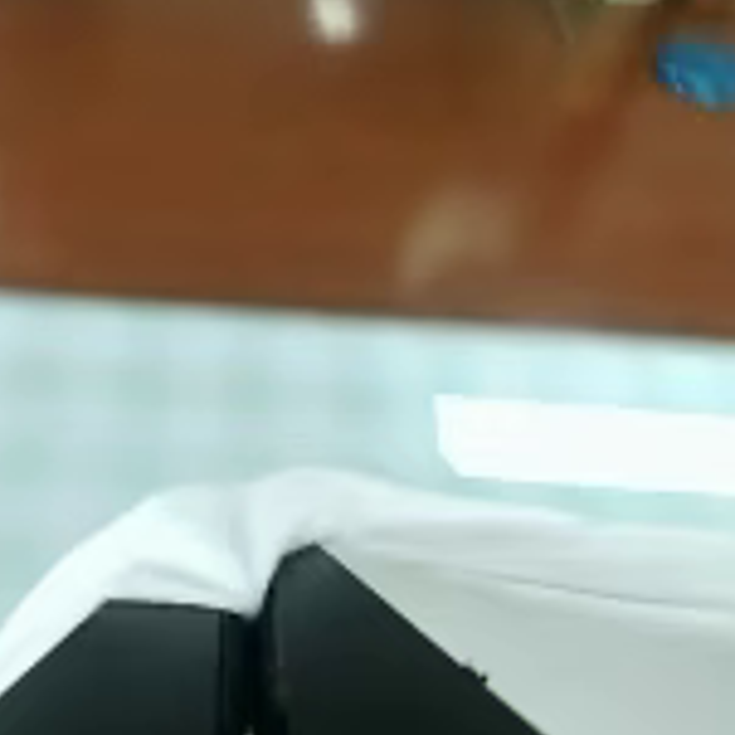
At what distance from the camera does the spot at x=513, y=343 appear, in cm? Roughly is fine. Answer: Roughly 91 cm from the viewpoint.
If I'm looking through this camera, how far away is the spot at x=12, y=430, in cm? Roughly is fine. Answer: I'd say 77 cm.
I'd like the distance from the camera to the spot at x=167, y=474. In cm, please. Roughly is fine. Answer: Depth: 77 cm.
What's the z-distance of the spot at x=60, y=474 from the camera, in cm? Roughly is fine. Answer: Somewhere near 75 cm.
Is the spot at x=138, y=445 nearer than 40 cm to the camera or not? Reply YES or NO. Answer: NO
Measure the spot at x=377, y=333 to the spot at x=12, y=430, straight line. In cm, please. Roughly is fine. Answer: roughly 28 cm
